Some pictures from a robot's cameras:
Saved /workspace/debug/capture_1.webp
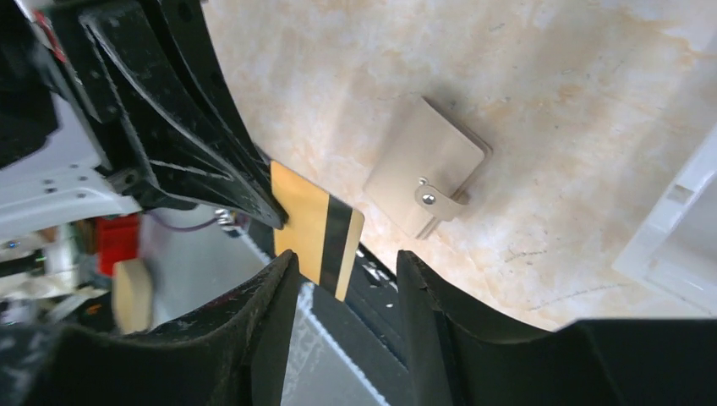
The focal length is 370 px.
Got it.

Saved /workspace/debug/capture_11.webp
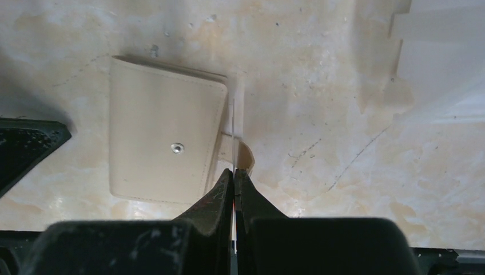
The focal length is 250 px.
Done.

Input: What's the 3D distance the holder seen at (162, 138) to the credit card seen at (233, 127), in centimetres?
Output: 5.1
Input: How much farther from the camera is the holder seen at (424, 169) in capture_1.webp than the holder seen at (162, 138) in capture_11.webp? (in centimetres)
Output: 13.5
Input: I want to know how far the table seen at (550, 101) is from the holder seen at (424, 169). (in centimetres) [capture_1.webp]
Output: 10.5
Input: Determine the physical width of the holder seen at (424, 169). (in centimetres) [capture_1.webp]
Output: 9.1
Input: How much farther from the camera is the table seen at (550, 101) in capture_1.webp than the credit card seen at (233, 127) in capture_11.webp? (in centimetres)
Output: 6.6
